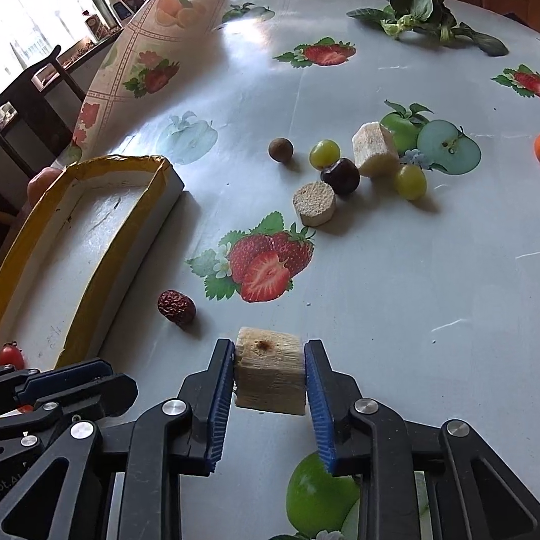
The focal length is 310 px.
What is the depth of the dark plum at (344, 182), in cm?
22.4
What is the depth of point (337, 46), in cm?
29.5
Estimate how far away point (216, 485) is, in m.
0.142
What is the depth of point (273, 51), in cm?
31.8
